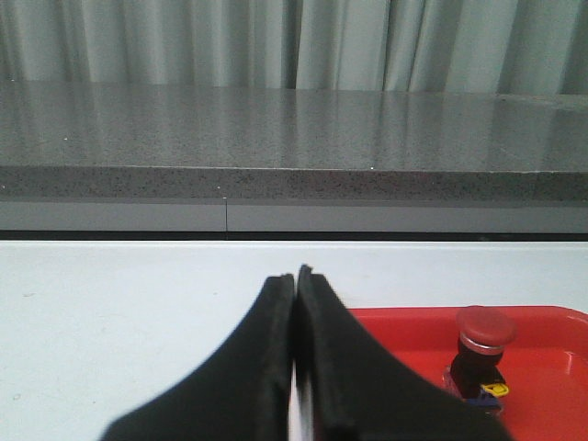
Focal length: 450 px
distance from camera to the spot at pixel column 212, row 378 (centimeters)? About 7.1 cm.
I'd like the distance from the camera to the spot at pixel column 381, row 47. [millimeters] It's 1112 mm away.
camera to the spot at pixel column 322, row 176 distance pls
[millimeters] Roughly 545 mm.
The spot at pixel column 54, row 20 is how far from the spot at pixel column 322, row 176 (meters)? I'd say 0.895 m.
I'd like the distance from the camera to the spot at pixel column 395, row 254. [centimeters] Depth: 55.4 cm.
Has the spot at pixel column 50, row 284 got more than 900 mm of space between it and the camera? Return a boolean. False
